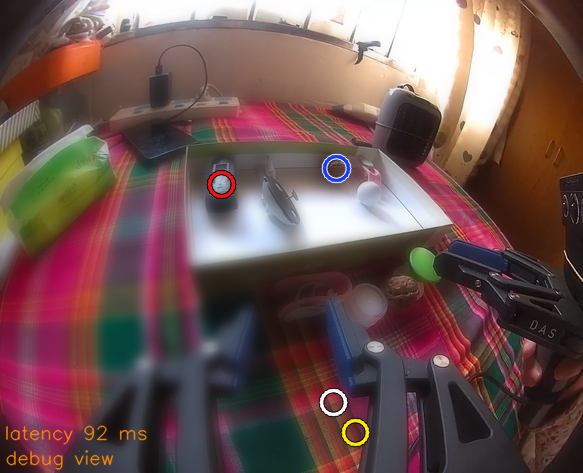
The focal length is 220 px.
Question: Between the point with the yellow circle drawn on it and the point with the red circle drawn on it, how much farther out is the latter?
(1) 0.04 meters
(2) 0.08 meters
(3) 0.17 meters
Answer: 2

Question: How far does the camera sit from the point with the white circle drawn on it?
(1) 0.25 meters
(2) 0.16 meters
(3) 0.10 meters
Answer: 3

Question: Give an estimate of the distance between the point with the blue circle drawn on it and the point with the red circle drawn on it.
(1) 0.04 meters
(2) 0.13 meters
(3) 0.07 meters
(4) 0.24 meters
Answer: 2

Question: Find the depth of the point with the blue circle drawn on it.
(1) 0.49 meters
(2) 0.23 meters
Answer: 2

